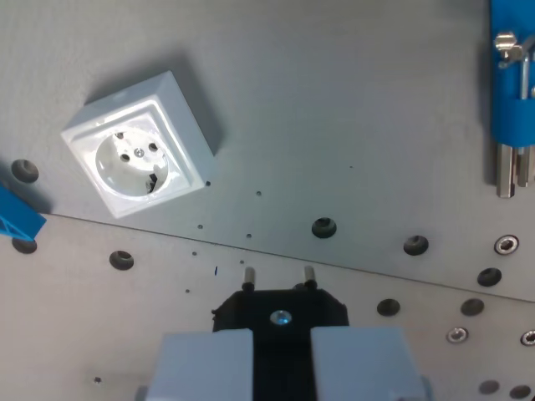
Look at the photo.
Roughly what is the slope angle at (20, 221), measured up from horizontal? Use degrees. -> 85
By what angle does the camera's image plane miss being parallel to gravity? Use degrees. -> 62
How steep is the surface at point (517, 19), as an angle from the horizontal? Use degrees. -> 10
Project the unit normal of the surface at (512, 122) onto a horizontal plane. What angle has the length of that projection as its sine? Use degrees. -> 42
